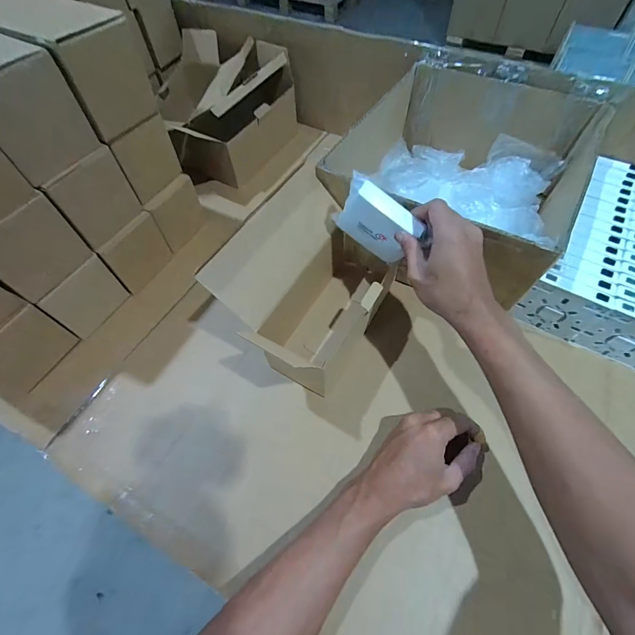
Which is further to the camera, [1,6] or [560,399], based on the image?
[1,6]

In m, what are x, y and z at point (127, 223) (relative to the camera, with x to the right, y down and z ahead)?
(-0.270, -0.134, 0.462)

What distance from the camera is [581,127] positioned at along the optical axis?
50.2 cm

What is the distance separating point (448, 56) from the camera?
1.701 feet

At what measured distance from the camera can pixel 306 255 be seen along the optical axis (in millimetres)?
404

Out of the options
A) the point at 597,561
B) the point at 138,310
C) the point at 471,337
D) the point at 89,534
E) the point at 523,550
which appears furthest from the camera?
the point at 89,534

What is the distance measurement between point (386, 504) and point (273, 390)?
0.621ft

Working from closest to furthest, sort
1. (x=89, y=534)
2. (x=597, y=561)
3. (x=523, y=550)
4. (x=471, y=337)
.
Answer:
(x=597, y=561) < (x=471, y=337) < (x=523, y=550) < (x=89, y=534)

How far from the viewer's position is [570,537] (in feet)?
0.777

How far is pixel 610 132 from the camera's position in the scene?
499 mm

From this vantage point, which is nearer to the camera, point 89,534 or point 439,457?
point 439,457

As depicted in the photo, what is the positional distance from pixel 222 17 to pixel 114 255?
55.3cm

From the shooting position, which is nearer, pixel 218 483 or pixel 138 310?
pixel 218 483

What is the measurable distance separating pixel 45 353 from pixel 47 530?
102.4 cm

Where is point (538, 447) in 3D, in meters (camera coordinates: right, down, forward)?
(0.174, 0.102, 0.256)

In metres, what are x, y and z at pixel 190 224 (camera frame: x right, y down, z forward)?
(-0.215, -0.158, 0.552)

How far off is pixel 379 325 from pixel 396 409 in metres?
0.124

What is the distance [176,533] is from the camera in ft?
1.144

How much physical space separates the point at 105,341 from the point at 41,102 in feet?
0.945

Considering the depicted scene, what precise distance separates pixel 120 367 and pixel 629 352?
671mm

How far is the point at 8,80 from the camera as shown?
0.973 feet

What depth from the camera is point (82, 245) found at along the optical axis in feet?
1.366

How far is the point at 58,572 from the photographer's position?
1.019 meters
